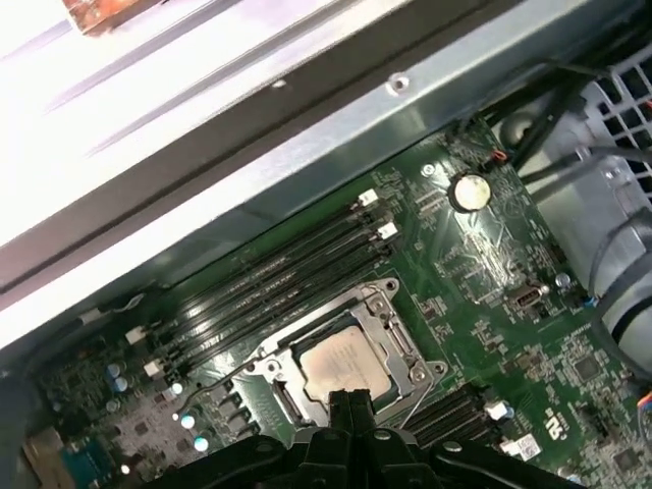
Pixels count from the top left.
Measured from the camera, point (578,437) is 23 centimetres away.
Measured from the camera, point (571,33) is 19 centimetres away.
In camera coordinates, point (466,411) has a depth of 23 centimetres.
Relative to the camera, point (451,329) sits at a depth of 23 centimetres.
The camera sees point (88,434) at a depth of 23 centimetres.
